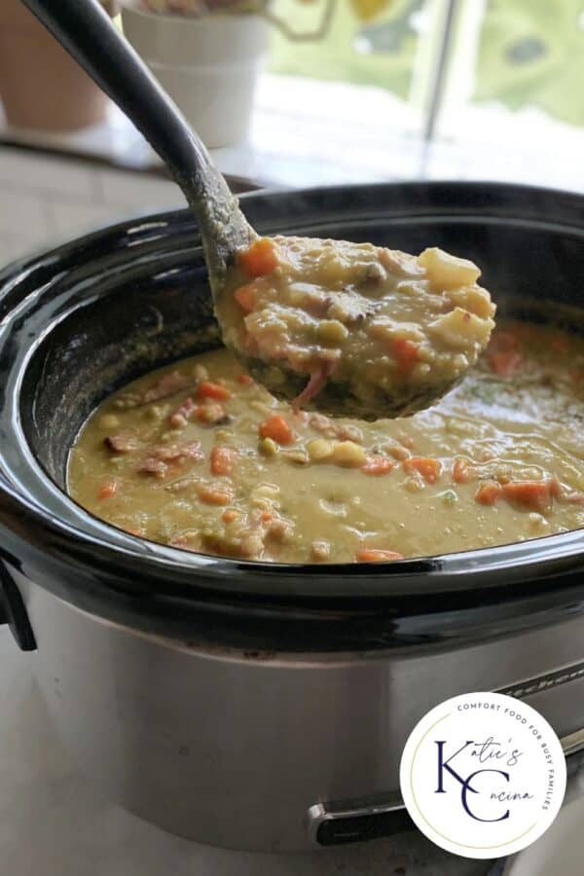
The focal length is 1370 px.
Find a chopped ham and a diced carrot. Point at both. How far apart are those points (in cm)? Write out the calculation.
Chopped ham: at (169, 457), depth ≈ 46.7 cm
Diced carrot: at (531, 493), depth ≈ 45.2 cm
Difference across the image ≈ 12.2 cm
Depth difference = 46.7 - 45.2 = 1.5 cm
Straight-line distance = √(difference across the image² + depth difference²) = √(12.2² + 1.5²) = 12.3 cm
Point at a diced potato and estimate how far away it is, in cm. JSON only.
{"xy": [461, 329], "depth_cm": 39.5}
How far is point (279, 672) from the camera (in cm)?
34.4
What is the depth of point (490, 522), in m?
0.445
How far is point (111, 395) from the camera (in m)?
0.488
